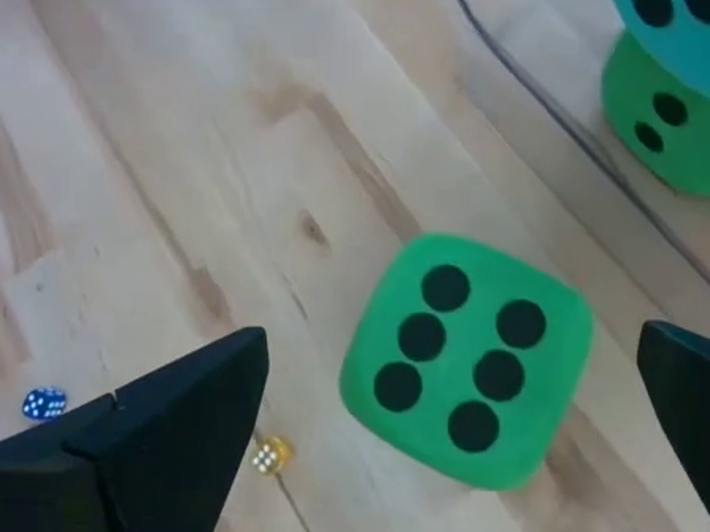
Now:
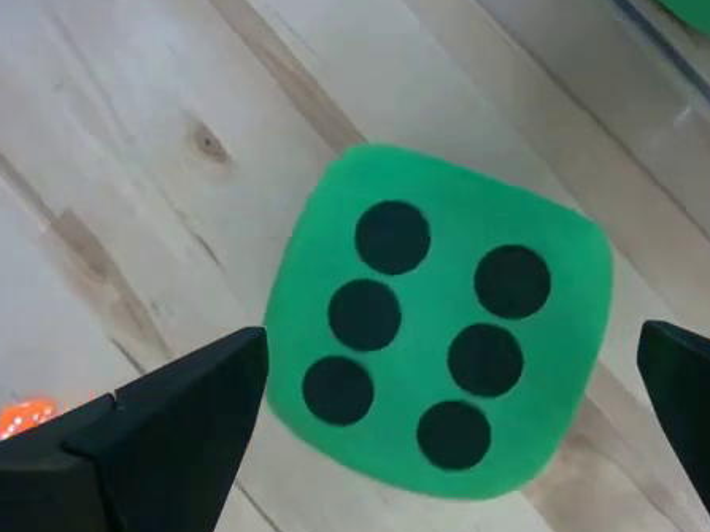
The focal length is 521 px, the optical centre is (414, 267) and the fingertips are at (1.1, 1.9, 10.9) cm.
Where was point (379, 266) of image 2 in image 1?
[434, 305]
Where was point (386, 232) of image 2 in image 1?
[441, 284]
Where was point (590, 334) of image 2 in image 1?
[573, 365]
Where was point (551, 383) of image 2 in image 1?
[543, 396]
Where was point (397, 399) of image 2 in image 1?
[437, 396]
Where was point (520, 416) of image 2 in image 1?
[520, 417]
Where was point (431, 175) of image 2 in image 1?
[473, 252]
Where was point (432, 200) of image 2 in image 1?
[473, 267]
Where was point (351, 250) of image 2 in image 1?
[418, 292]
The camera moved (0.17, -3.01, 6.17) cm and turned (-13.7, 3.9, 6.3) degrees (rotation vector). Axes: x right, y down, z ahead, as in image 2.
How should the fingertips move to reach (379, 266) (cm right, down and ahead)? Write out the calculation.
In image 1: (434, 305)
Lens distortion: small
With the camera's turn undone = (434, 305) rotated by (13.7, -3.9, -6.3) degrees = (396, 179)
Shift in y = 179 - 266 = -87 px
Pixels from centre = 179 - 267 = -88 px
Depth = (focal length * move down - pixels from centre * move ahead) / shift = (521 * (-3.01) - (-88) * 6.17) / (-87) = (-1568.21 - (-542.96)) / (-87) = -1025.25 / (-87) = 11.8 cm
Right of the camera = (x - centre x) * depth / focal length = (379 - 414) * 11.8 / 521 = -0.8 cm
Down from the camera = (y - centre y) * depth / focal length = (266 - 267) * 11.8 / 521 = 0.0 cm
Offset = (right, down, depth) - fingertips = (-0.8, 0.0, 11.8) - (1.1, 1.9, 10.9) = (-1.9, -1.9, 0.9) cm
Between the fingers? maybe
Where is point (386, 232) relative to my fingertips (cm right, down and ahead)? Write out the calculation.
In image 1: (441, 284)
Lens distortion: small
With the camera's turn undone = (441, 284) rotated by (13.7, -3.9, -6.3) degrees = (400, 157)
Shift in y = 157 - 232 = -75 px
Pixels from centre = 157 - 267 = -110 px
Depth = (focal length * move down - pixels from centre * move ahead) / shift = (521 * (-3.01) - (-110) * 6.17) / (-75) = (-1568.21 - (-678.7)) / (-75) = -889.51 / (-75) = 11.9 cm
Right of the camera = (x - centre x) * depth / focal length = (386 - 414) * 11.9 / 521 = -0.6 cm
Down from the camera = (y - centre y) * depth / focal length = (232 - 267) * 11.9 / 521 = -0.8 cm
Offset = (right, down, depth) - fingertips = (-0.6, -0.8, 11.9) - (1.1, 1.9, 10.9) = (-1.7, -2.7, 1.0) cm
Between the fingers? no
